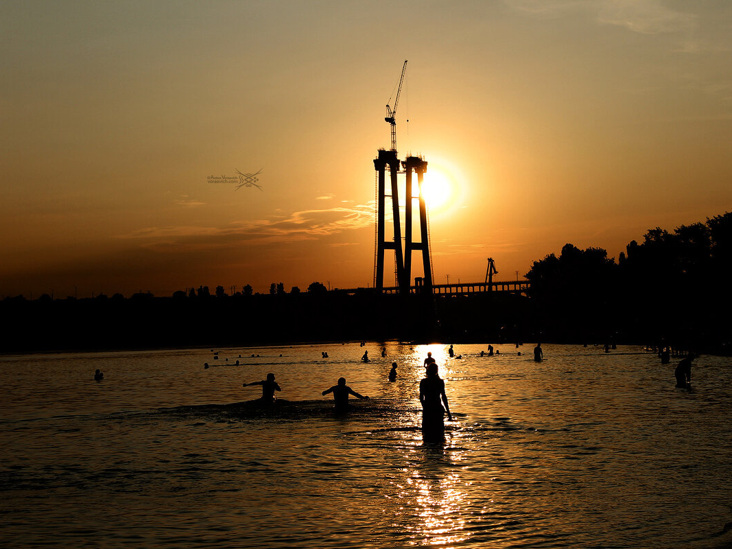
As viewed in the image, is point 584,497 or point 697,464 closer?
point 584,497

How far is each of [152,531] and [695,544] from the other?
338 inches

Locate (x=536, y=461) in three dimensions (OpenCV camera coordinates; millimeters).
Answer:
(4174, 4588, 18781)

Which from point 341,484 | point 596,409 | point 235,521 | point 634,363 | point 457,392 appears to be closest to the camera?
point 235,521

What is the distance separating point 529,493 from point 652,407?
17829 mm

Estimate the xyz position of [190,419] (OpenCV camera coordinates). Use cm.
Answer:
(-709, 587, 3122)

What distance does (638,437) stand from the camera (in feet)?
72.5

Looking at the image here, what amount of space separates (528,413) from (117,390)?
3386cm

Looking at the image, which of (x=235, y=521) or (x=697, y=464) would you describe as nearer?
(x=235, y=521)

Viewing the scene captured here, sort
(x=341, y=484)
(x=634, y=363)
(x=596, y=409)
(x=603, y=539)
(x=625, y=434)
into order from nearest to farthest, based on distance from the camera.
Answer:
(x=603, y=539)
(x=341, y=484)
(x=625, y=434)
(x=596, y=409)
(x=634, y=363)

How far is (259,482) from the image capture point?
17.3 m

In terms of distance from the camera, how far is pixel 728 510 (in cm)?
1301

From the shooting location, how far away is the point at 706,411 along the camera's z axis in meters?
28.4

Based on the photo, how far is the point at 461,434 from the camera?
78.4 ft

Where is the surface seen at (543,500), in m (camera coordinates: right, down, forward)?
(3.36, 4.27, 14.47)

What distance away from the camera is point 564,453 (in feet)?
65.2

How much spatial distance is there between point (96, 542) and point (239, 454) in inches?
353

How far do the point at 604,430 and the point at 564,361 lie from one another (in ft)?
180

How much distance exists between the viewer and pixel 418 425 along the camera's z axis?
26313mm

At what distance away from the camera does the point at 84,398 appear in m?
47.0

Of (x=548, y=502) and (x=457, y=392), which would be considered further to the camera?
(x=457, y=392)

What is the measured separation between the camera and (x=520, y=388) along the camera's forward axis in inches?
1786

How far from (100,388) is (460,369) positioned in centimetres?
3128
